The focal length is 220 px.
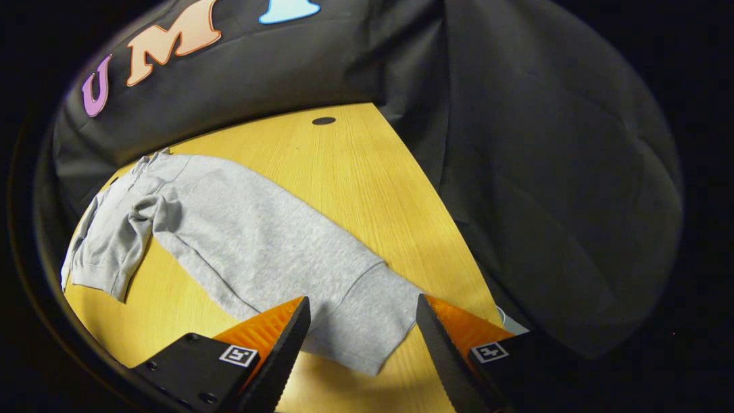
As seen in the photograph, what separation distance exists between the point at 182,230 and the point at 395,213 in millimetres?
270

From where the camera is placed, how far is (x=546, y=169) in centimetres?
35.8

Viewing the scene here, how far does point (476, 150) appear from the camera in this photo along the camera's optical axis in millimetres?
559

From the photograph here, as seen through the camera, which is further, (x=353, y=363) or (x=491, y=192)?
(x=491, y=192)

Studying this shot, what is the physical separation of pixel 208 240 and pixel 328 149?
0.782 ft

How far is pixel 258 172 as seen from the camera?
300 mm

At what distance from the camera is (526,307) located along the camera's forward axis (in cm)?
44.2

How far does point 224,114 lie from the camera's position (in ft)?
1.557

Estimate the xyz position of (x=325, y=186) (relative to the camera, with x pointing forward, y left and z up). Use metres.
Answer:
(0.264, 0.051, 0.028)

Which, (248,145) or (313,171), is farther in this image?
(248,145)

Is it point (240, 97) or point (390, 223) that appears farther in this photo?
point (240, 97)

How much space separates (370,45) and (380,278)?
61.9 centimetres

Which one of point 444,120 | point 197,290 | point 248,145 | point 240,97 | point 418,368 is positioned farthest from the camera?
point 444,120

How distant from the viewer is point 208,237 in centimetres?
19.7

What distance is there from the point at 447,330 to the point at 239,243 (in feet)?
0.676

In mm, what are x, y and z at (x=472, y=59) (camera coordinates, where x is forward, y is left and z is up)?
(406, -292, 458)

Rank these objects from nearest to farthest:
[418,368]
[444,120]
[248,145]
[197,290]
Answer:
[418,368] < [197,290] < [248,145] < [444,120]

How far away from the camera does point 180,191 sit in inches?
10.18

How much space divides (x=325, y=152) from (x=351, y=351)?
0.307m

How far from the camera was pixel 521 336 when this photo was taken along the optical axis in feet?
0.202

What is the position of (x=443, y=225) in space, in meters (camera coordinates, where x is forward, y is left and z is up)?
(0.210, -0.078, -0.022)

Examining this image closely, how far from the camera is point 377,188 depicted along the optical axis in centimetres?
25.7

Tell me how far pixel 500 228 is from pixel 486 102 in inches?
15.86
